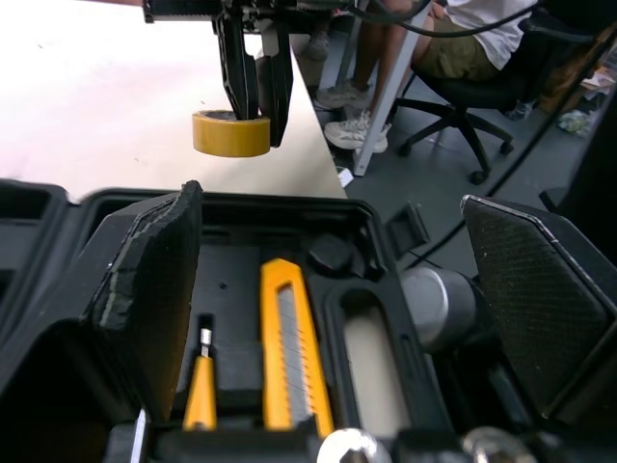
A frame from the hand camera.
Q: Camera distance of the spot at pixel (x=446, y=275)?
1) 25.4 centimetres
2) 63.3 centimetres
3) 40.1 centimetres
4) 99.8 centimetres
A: 3
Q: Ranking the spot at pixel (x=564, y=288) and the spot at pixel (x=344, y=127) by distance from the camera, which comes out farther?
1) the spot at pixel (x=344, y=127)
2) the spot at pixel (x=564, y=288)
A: 1
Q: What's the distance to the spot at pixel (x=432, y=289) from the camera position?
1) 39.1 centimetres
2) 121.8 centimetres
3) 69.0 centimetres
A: 1
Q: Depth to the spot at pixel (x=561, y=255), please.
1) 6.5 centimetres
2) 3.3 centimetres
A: 1
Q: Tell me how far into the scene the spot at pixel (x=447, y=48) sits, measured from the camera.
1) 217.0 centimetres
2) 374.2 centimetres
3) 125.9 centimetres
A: 3
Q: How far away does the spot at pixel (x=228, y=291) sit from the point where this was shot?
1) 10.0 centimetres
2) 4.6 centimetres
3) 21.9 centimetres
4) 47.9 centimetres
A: 3
